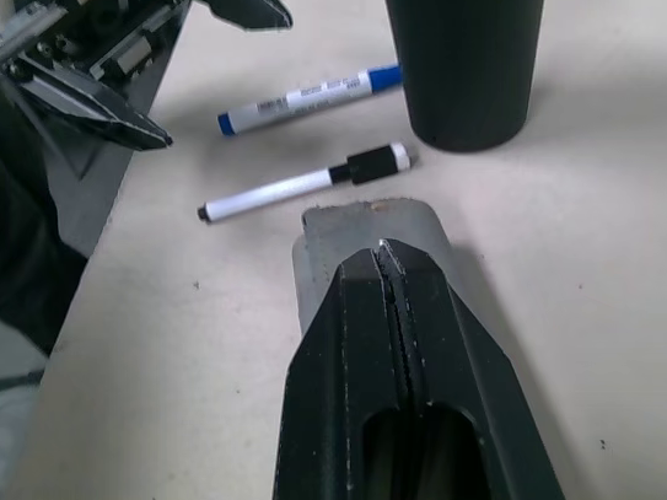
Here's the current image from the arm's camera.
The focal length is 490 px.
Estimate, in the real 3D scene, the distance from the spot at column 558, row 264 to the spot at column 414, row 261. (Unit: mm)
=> 132
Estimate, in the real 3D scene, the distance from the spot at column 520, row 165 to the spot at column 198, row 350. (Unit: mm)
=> 170
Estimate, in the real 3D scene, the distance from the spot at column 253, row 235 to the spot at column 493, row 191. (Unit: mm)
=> 117
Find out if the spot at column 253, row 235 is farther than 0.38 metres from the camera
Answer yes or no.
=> no
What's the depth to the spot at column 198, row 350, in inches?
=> 8.0
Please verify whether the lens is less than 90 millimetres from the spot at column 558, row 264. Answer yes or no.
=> no
